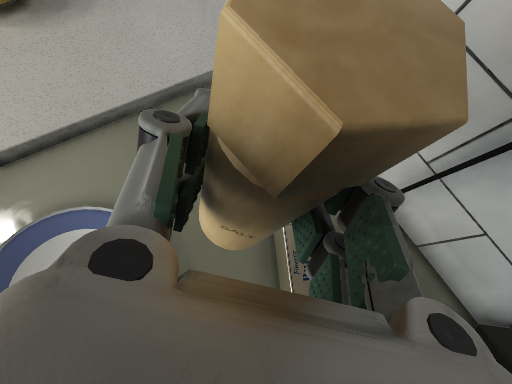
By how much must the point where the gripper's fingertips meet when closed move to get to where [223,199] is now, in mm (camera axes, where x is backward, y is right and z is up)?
(29, -14, -13)

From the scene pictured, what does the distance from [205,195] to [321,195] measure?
0.065 metres

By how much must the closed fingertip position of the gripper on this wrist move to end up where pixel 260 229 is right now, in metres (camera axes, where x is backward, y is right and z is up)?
(0.015, 0.000, -0.026)

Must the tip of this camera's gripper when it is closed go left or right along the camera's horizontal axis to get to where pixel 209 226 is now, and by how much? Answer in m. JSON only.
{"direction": "left", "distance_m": 0.029}

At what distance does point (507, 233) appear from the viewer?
0.951ft

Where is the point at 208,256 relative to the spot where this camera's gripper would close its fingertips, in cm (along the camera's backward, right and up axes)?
(-20.2, -6.2, -9.1)

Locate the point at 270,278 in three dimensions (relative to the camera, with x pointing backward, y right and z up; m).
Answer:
(-0.340, 0.019, -0.112)

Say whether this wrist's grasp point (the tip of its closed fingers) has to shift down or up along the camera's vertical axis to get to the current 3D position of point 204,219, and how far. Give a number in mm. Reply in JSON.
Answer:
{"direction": "down", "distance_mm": 26}

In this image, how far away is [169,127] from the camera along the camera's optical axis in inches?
3.05

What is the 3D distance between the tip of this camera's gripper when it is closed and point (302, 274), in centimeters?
21.8

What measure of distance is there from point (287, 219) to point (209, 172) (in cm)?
3.4

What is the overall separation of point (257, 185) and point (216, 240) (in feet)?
0.333

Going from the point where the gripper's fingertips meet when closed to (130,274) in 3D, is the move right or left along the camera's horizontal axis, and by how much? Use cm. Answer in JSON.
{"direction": "left", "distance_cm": 1.9}

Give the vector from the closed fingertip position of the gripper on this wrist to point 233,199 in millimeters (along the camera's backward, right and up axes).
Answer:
(36, -10, -13)

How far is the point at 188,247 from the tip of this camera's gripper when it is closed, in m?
0.232

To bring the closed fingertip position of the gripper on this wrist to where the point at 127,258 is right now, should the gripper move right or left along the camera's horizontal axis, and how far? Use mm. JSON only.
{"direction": "left", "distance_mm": 21}

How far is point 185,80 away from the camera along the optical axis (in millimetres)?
386

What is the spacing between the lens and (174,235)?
0.330 m

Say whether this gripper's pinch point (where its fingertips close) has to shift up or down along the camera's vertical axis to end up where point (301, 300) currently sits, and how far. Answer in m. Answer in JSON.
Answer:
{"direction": "down", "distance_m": 0.029}

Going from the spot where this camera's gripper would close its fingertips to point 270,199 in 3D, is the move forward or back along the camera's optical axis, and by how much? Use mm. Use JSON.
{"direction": "back", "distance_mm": 51}
